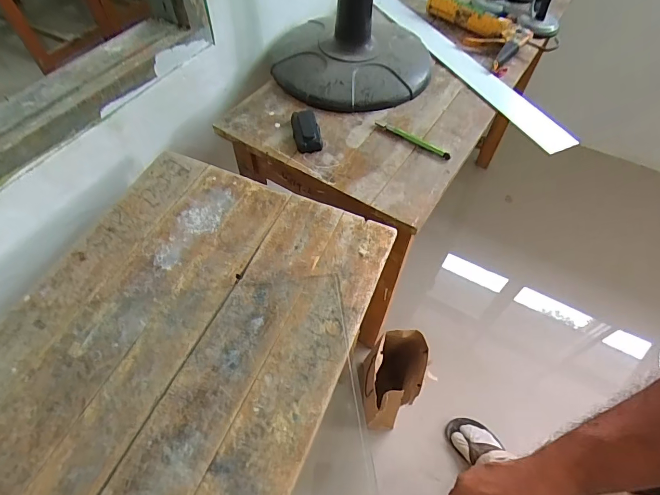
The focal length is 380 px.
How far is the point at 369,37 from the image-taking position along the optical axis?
37.78 inches

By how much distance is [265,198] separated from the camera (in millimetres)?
675

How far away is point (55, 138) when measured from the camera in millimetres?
615

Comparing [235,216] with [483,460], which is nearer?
[235,216]

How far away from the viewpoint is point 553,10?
1.113 metres

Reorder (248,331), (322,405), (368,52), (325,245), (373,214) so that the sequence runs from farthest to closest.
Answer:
(368,52)
(373,214)
(325,245)
(248,331)
(322,405)

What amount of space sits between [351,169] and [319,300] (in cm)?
29.9

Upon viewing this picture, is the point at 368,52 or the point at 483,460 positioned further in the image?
the point at 483,460

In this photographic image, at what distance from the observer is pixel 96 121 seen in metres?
0.669

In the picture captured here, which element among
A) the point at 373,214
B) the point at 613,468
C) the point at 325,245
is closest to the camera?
the point at 613,468

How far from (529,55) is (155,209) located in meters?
1.060

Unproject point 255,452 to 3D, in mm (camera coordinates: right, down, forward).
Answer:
(-88, 243, 454)

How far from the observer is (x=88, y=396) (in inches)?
19.07

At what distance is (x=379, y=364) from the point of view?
0.968 meters

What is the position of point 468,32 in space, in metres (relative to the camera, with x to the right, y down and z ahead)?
(0.402, -0.624, 1.115)

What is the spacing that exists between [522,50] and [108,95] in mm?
1011

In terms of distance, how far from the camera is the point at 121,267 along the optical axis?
593mm

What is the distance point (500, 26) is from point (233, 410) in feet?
3.772

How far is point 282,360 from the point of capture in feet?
1.694

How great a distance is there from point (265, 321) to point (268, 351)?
0.044m

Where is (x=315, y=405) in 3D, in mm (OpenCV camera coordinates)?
(-18, 199, 486)

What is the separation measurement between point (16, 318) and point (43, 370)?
9.9 centimetres

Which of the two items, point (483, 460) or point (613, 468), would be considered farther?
point (483, 460)
